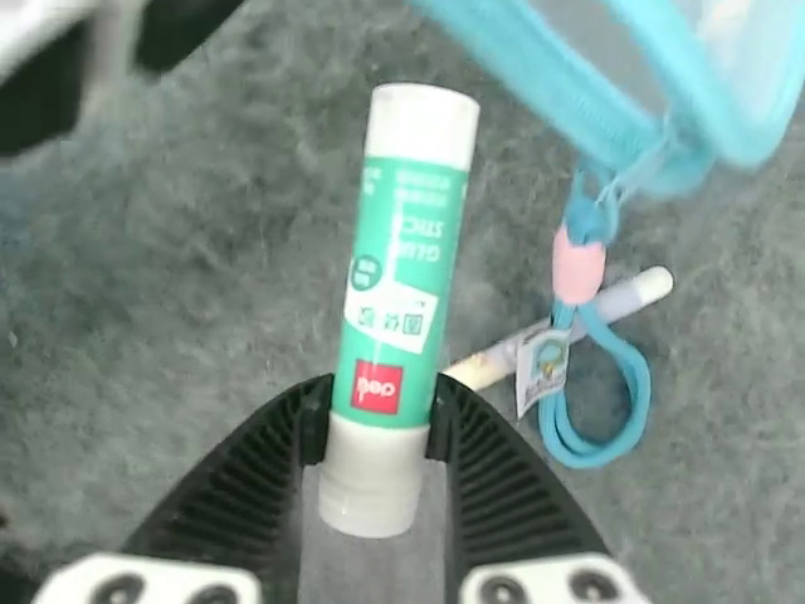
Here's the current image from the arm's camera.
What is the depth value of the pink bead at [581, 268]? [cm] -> It's about 18.9 cm away.
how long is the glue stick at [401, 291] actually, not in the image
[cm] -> It comes to about 9.2 cm.
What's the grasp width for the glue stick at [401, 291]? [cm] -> Around 2.1 cm, I'd say.
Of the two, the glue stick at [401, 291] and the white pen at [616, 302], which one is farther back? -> The white pen sits farther back.
